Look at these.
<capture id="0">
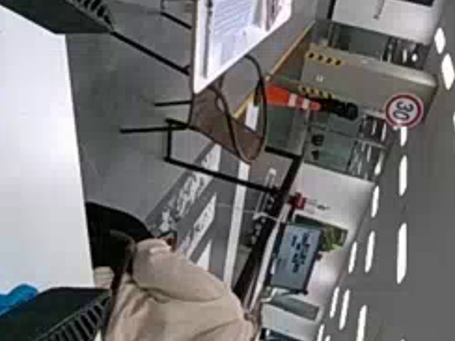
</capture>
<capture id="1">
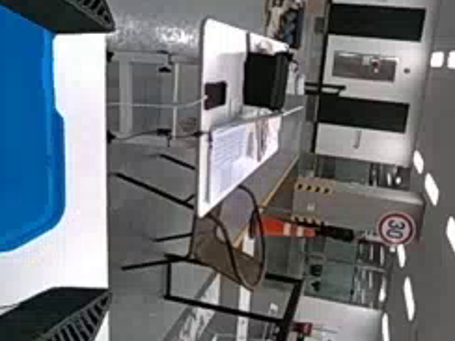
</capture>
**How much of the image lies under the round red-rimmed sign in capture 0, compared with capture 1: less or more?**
More.

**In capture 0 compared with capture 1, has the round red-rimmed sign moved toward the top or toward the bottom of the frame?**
Toward the top.

